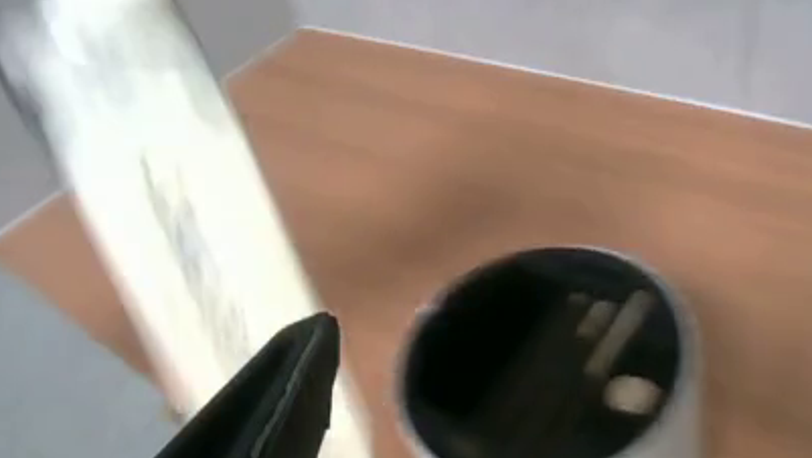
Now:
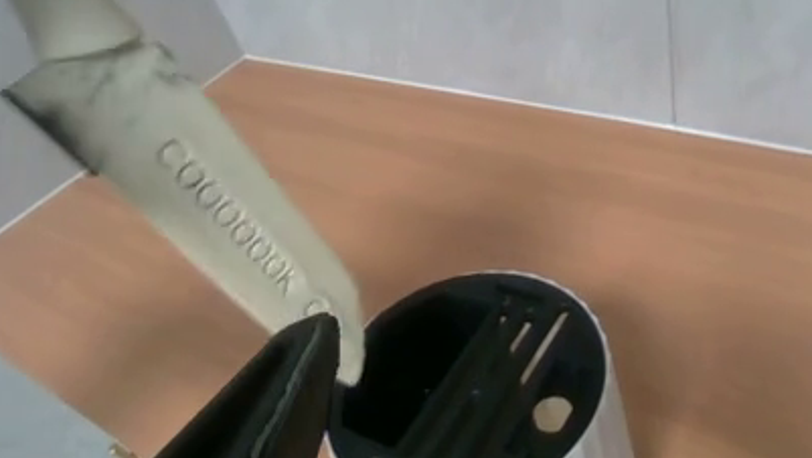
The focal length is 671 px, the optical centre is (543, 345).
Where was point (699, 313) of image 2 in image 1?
[760, 302]
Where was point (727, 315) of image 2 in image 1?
[790, 305]
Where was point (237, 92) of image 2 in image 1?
[293, 61]
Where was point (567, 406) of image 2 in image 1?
[652, 387]
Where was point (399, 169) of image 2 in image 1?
[455, 144]
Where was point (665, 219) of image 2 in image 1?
[726, 205]
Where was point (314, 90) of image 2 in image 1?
[371, 62]
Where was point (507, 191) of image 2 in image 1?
[563, 170]
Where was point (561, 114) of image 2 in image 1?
[622, 94]
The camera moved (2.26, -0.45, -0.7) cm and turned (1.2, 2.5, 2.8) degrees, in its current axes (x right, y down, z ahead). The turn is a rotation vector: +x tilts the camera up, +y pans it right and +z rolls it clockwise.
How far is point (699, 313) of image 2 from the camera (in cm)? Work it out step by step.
Match in image 1: (760, 302)
Lens distortion: small
With the camera's turn undone = (760, 302) rotated by (-1.2, -2.5, -2.8) degrees = (726, 307)
Parallax in x = 726 - 699 = 27 px
Pixels from centre = 726 - 543 = 183 px
Depth = (focal length · move right - pixels from centre · move ahead) / parallax = (671 · 2.26 - 183 · (-0.7)) / 27 = (1516.46 - (-128.1)) / 27 = 1644.56 / 27 = 60.9 cm
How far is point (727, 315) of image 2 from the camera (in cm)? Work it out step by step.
Match in image 1: (790, 305)
Lens distortion: small
With the camera's turn undone = (790, 305) rotated by (-1.2, -2.5, -2.8) degrees = (755, 308)
Parallax in x = 755 - 727 = 28 px
Pixels from centre = 755 - 543 = 212 px
Depth = (focal length · move right - pixels from centre · move ahead) / parallax = (671 · 2.26 - 212 · (-0.7)) / 28 = (1516.46 - (-148.4)) / 28 = 1664.86 / 28 = 59.5 cm
